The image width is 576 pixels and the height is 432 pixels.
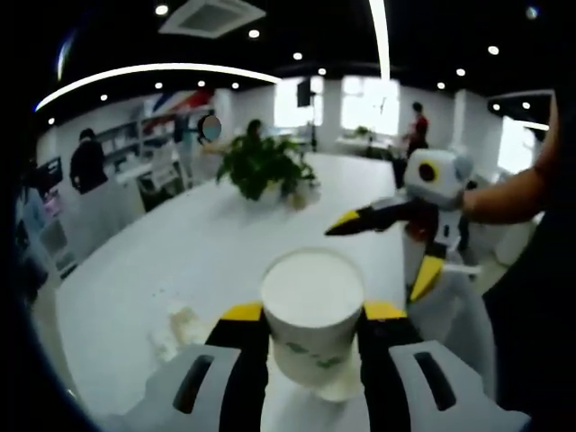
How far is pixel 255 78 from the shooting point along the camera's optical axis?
4.75 meters

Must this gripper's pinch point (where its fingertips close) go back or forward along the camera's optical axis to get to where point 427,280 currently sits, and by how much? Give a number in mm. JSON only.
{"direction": "forward", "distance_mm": 56}

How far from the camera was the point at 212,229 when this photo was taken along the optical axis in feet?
2.19

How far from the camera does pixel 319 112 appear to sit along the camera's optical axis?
16.153 ft

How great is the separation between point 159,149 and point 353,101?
15.597 feet

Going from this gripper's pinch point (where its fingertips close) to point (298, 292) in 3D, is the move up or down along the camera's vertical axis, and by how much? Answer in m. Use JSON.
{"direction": "up", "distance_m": 0.018}

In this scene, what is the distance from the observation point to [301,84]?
5.874 ft

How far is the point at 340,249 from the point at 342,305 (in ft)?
1.68

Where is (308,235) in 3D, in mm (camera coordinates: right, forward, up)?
(-1, 644, -48)

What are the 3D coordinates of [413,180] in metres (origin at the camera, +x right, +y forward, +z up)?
(0.133, 0.214, 0.051)

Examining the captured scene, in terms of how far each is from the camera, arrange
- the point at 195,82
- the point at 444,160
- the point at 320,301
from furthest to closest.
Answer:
the point at 195,82 > the point at 444,160 > the point at 320,301

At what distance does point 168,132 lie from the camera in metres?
3.62

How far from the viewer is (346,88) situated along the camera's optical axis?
14.261 feet

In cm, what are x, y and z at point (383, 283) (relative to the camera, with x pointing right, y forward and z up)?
(19.6, 45.3, -16.1)

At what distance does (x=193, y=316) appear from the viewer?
0.979ft

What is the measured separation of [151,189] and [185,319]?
263.5 cm

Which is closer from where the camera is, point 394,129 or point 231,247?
point 231,247

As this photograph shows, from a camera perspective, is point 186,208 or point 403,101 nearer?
point 186,208

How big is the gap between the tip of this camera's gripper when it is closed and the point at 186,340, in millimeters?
293

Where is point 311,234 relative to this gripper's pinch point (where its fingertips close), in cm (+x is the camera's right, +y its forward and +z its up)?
(1.4, 52.4, 0.5)

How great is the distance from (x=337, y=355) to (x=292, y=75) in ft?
20.49

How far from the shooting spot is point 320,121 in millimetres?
5010

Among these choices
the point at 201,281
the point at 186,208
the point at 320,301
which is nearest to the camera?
the point at 320,301

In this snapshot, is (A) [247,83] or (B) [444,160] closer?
(B) [444,160]

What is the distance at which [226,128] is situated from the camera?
5273 millimetres

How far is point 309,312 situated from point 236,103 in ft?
23.07

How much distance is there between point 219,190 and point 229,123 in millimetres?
5660
